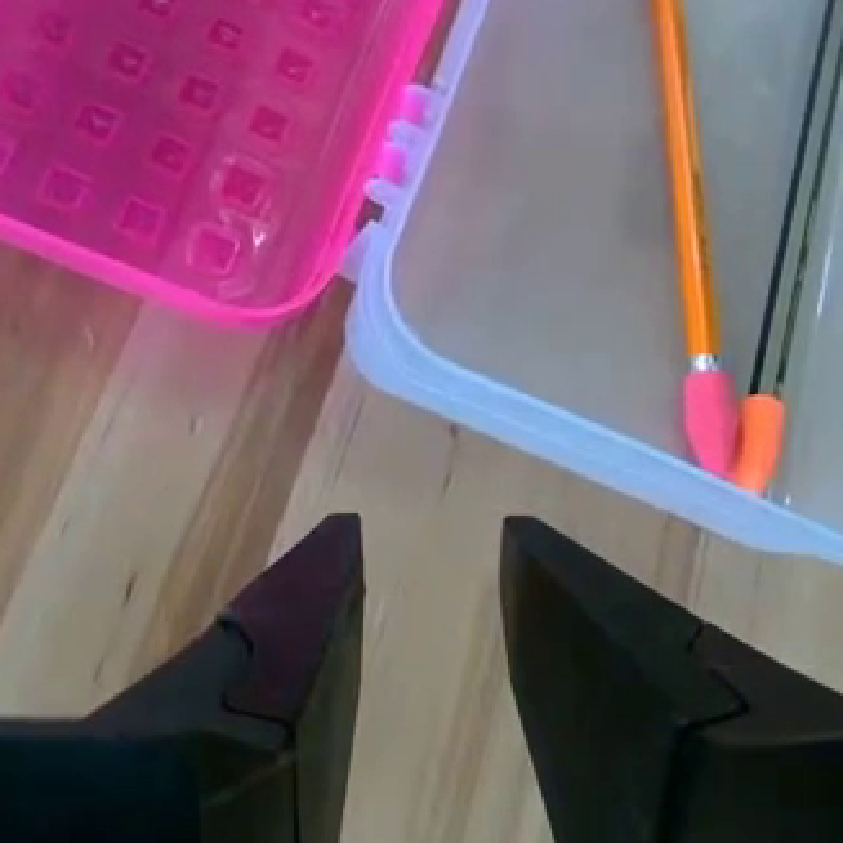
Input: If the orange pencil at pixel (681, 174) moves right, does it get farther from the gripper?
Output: Yes.
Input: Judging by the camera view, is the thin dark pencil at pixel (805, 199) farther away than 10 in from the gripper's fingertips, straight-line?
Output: No.
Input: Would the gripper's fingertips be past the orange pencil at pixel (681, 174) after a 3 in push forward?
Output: No.
